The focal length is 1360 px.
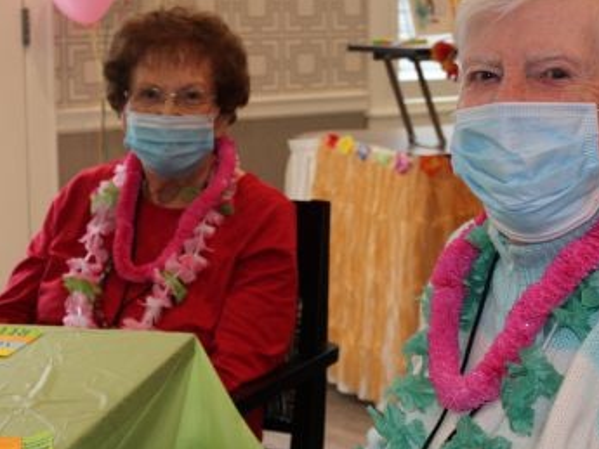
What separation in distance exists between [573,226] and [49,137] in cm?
310

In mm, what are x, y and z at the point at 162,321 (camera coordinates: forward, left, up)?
(2331, 236, -167)

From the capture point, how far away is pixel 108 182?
2472 millimetres

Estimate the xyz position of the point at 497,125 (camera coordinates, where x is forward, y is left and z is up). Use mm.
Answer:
(1558, -227, 114)

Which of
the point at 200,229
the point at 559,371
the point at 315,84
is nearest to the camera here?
the point at 559,371

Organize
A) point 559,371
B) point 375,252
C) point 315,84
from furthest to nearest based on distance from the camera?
point 315,84 → point 375,252 → point 559,371

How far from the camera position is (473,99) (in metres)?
1.59

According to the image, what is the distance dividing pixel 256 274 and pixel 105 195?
34 centimetres

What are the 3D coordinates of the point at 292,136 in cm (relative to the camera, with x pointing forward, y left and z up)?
(510, 3, 33)

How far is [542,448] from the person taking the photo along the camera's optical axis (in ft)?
4.75

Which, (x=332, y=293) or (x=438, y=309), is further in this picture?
(x=332, y=293)

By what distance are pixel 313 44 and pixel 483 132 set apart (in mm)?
3616

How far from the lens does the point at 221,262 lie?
233cm

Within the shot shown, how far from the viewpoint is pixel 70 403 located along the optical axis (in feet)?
5.36

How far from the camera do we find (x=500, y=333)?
159cm

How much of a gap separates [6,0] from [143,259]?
2092 mm

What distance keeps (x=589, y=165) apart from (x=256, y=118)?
11.4 ft

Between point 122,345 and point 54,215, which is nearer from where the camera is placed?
point 122,345

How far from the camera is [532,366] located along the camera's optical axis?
1.49 metres

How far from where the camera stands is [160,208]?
8.10 feet

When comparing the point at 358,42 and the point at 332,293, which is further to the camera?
the point at 358,42

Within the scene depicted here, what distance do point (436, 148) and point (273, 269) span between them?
1813mm

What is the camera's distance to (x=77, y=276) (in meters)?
2.39
